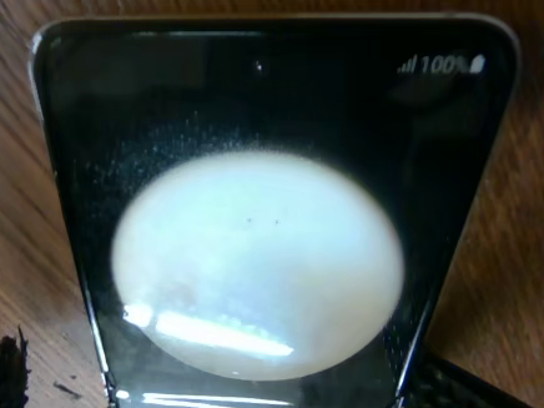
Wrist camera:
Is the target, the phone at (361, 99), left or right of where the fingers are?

right

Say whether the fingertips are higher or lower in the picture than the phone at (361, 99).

lower

